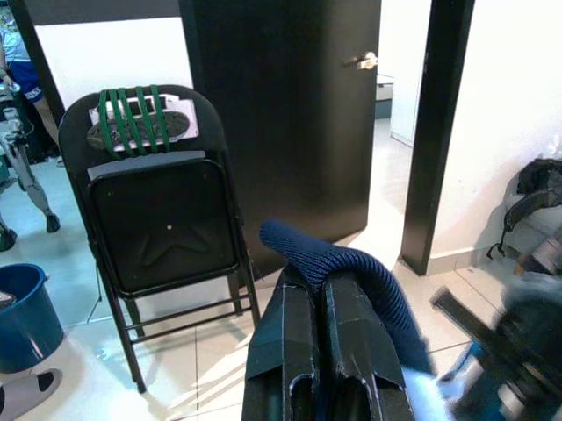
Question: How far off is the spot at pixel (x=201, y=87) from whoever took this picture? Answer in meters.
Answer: 0.96

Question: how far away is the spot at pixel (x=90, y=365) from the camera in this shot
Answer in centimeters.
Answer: 108

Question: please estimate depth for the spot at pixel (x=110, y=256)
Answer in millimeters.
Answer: 921

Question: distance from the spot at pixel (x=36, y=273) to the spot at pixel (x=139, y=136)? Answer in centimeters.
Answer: 62

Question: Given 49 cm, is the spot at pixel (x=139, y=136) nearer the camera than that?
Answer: nope

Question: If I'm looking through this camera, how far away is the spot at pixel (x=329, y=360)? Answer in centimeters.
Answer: 7

